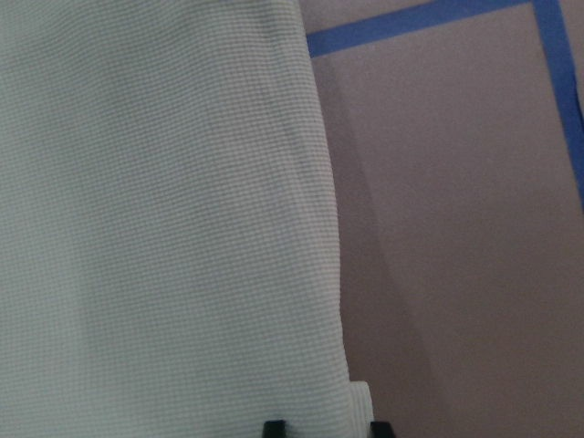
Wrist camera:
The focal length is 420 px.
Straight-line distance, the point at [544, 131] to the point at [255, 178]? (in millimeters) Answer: 115
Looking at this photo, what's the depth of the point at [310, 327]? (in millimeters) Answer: 144
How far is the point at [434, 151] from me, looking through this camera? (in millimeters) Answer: 170
